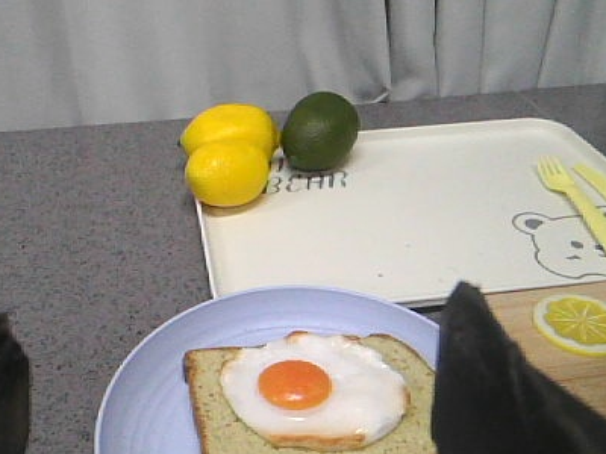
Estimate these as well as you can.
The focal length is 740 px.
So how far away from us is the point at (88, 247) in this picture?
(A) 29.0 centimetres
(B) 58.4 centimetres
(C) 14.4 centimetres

(B)

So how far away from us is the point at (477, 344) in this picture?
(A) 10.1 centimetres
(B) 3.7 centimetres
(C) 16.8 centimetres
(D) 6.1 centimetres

(A)

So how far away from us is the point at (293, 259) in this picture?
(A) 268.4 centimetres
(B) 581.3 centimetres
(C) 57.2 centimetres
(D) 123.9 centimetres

(C)

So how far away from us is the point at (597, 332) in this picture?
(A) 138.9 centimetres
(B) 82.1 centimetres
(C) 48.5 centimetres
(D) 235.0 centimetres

(C)

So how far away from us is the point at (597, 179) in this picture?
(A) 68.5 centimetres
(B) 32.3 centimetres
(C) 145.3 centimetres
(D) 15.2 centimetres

(A)

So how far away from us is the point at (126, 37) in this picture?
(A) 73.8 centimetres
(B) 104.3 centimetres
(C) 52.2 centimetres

(A)

